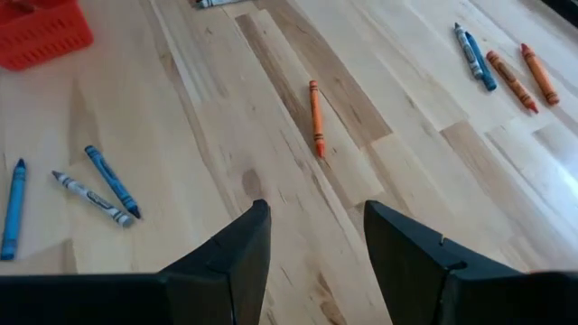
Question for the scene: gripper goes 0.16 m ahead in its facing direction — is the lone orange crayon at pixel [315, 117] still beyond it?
Yes
